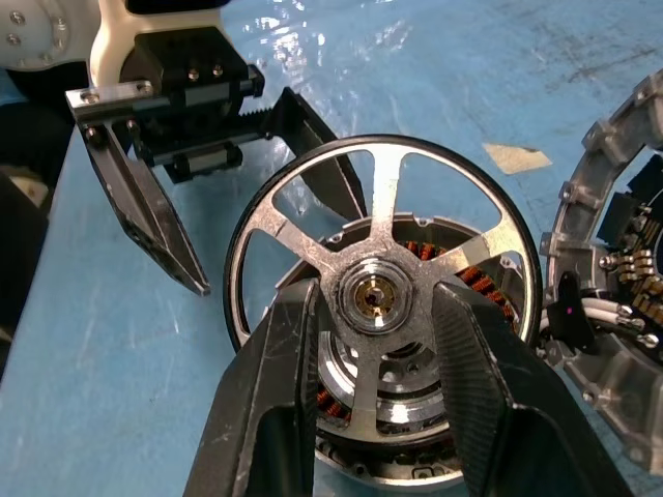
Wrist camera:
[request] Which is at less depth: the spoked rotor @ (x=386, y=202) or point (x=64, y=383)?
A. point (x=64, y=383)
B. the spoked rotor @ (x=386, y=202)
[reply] B. the spoked rotor @ (x=386, y=202)
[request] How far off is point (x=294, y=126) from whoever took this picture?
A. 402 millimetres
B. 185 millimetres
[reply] B. 185 millimetres
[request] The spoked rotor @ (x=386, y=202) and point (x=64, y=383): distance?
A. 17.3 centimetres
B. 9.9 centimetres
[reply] A. 17.3 centimetres
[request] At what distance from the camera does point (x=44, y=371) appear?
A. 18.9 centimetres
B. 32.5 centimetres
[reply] A. 18.9 centimetres
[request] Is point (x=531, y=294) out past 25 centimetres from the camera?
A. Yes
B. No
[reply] B. No
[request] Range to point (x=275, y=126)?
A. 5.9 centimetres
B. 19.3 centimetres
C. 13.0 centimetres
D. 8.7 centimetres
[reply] B. 19.3 centimetres
